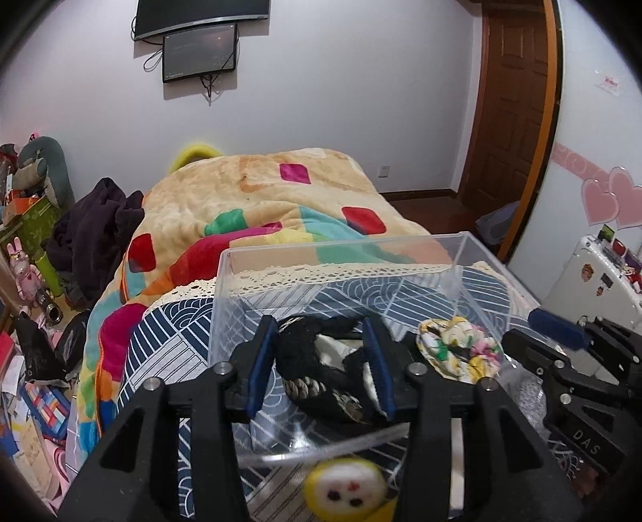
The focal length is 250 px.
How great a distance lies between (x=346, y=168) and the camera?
744 mm

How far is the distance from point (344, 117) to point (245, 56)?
0.718 metres

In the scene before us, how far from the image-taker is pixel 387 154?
1.642 metres

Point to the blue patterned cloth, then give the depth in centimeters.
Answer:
[169,354], 18.1 centimeters

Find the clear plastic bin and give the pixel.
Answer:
(462,257)

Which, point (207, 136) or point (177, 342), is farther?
point (207, 136)

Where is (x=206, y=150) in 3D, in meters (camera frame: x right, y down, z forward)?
(-0.637, -0.602, 1.163)

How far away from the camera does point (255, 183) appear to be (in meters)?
0.591

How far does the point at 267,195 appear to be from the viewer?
0.546 m

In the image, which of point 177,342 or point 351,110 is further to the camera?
point 351,110

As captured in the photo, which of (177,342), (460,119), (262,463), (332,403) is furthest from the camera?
(460,119)

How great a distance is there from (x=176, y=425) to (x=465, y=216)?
7.236 feet

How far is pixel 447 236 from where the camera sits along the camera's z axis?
0.236 meters

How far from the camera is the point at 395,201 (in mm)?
1886

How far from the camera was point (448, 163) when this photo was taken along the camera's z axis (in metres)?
1.892

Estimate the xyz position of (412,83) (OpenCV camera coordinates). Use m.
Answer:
(0.640, -1.244, 1.328)

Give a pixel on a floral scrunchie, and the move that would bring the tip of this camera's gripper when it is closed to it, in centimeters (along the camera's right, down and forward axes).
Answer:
(462,349), offset (12.5, 4.4, 5.3)

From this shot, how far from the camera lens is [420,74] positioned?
1.293 m

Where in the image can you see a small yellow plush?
(349, 489)

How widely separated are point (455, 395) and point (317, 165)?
72.7cm

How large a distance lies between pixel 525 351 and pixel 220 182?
0.670 m
